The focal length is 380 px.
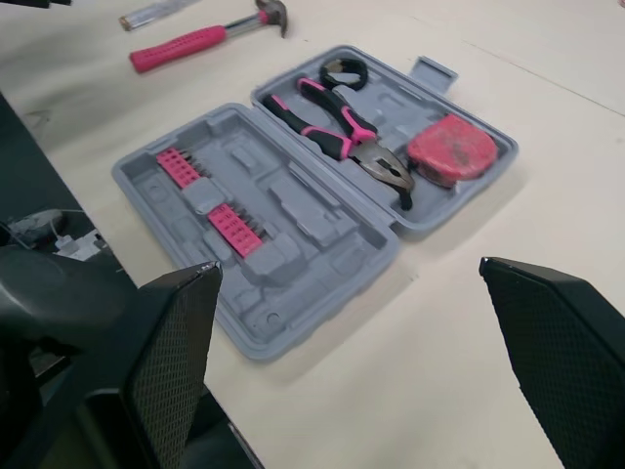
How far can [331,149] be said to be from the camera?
0.301 metres

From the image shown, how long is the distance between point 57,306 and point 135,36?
33.7 centimetres

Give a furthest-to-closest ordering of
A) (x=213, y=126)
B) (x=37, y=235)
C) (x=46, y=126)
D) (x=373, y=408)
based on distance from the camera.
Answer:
(x=37, y=235) → (x=46, y=126) → (x=213, y=126) → (x=373, y=408)

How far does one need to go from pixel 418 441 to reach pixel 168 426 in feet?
0.577

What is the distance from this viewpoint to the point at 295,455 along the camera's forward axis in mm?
203

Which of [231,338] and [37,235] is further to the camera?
[37,235]

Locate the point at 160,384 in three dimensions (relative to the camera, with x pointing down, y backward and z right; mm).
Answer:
(25, -64, -26)

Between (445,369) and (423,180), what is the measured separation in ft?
0.448

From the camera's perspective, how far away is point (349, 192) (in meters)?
0.274

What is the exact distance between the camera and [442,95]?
1.093 ft

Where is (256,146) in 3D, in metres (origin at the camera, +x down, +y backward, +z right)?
(-0.074, -0.315, -0.047)

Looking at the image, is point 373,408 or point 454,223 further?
point 454,223

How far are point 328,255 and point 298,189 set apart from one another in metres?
0.059

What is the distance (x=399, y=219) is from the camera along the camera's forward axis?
26.0 centimetres

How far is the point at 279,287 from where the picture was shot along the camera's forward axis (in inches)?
9.67

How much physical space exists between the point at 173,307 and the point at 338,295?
0.166 m

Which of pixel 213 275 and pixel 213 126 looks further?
pixel 213 126

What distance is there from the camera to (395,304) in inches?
9.72

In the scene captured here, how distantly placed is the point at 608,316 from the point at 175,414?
0.078m

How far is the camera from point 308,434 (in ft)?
0.682

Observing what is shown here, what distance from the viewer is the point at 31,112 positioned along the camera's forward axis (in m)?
0.387

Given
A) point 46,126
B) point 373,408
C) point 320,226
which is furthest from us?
point 46,126

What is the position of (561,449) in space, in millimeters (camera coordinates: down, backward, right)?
(41, -73, 47)
